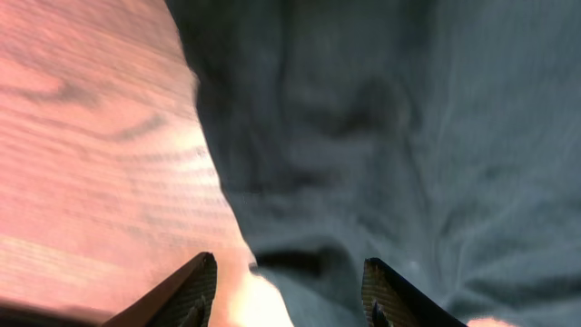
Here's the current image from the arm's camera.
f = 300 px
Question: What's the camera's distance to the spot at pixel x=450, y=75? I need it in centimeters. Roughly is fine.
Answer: 12 centimeters.

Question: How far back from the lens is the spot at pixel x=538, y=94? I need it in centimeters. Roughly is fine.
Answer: 12 centimeters.

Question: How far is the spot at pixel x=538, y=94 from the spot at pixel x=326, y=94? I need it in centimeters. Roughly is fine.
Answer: 9 centimeters.

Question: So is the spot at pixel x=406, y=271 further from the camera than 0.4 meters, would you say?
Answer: No.

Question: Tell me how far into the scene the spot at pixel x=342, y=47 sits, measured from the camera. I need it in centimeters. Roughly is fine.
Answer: 11 centimeters.

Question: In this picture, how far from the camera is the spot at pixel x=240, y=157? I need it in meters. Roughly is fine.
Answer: 0.14 meters.

